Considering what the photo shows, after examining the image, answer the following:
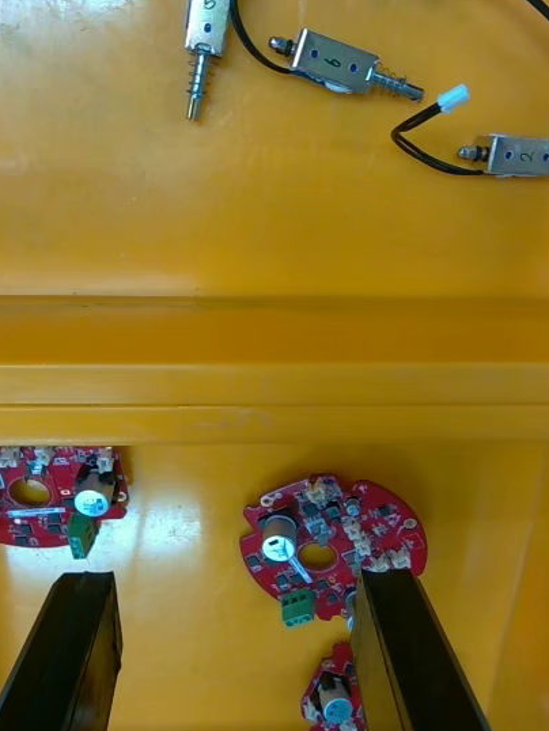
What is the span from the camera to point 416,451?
26.5cm

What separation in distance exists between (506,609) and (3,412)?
28.3 centimetres

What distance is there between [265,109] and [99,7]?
71mm

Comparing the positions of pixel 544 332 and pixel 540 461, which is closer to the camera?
pixel 544 332

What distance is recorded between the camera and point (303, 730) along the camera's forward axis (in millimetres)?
333

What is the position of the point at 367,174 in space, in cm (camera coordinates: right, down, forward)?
(3.8, -7.8, 21.5)

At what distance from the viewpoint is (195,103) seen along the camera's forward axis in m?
0.19

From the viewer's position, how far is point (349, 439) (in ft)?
0.61

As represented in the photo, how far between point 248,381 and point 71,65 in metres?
0.14

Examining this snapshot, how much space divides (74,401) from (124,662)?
204mm

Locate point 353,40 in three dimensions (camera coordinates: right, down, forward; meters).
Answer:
(0.030, -0.123, 0.196)

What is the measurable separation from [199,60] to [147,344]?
10.4 centimetres

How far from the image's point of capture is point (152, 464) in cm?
25.7

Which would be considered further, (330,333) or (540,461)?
(540,461)

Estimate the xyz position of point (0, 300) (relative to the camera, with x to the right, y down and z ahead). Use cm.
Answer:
(-11.6, -2.7, 21.7)

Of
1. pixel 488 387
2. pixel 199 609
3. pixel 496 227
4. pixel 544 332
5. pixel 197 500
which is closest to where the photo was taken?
pixel 488 387

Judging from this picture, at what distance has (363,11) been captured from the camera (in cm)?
19.2

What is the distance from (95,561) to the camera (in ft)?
0.91

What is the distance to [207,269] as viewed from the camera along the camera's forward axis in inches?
8.85

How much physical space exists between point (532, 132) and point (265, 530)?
0.21 m

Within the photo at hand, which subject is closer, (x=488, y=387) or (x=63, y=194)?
(x=488, y=387)

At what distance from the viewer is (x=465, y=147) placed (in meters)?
0.21

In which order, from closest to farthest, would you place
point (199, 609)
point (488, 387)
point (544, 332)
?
point (488, 387) → point (544, 332) → point (199, 609)
